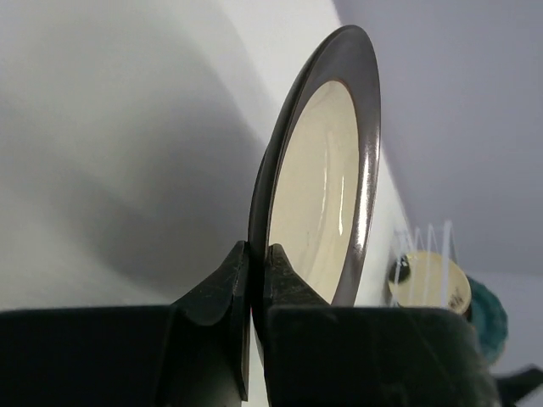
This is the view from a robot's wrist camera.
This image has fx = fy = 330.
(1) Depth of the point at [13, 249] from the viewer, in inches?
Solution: I'd say 5.8 in.
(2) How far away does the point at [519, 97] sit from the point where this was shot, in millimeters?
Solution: The depth is 552 mm.
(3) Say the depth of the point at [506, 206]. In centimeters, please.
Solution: It's 74.6 cm away.
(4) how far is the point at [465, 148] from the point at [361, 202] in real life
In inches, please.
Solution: Estimated: 20.6 in.
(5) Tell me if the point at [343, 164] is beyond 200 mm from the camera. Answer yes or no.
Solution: Yes.
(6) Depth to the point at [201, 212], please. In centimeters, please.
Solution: It's roughly 25.3 cm from the lens.
